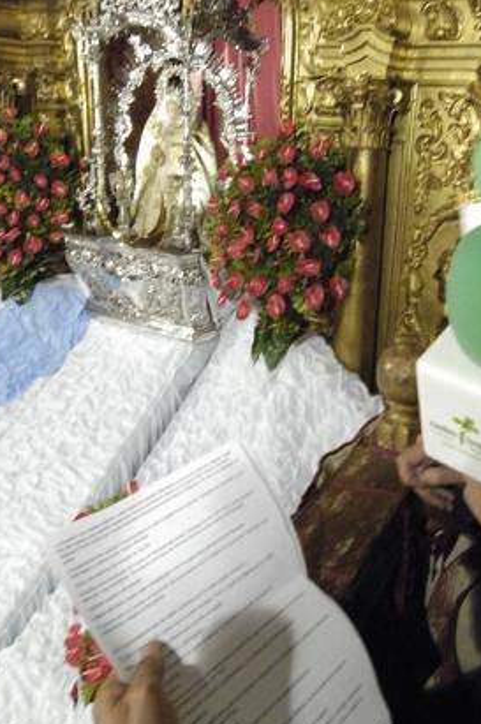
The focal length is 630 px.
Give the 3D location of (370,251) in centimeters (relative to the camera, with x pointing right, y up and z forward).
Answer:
(51, 44, 243)

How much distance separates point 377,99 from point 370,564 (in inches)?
67.6

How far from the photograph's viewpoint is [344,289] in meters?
2.10

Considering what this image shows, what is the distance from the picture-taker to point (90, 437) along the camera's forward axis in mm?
2308

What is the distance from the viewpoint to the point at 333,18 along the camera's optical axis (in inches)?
90.0

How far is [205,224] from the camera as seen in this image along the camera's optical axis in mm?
2365

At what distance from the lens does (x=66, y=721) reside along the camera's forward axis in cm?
153

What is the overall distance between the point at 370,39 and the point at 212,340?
127cm

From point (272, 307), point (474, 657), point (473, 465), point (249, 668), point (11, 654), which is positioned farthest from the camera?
point (272, 307)

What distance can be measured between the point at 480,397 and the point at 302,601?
44cm

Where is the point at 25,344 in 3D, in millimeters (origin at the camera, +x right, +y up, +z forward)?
(-920, 89, 2800)

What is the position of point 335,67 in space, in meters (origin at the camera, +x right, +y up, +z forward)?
(0.37, 1.15, 2.33)

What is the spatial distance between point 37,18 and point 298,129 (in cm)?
174

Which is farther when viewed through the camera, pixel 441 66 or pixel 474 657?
pixel 441 66

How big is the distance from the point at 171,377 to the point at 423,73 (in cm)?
149

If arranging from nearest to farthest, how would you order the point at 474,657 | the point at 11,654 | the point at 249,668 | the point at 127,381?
the point at 249,668, the point at 474,657, the point at 11,654, the point at 127,381

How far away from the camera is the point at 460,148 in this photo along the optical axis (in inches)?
89.4

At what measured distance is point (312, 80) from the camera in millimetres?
2434

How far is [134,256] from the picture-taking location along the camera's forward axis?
8.22 feet

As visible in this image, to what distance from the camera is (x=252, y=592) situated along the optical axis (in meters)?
0.85

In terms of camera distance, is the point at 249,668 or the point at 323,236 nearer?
the point at 249,668

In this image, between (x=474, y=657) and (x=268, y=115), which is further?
(x=268, y=115)

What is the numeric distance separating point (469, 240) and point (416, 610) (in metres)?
0.97
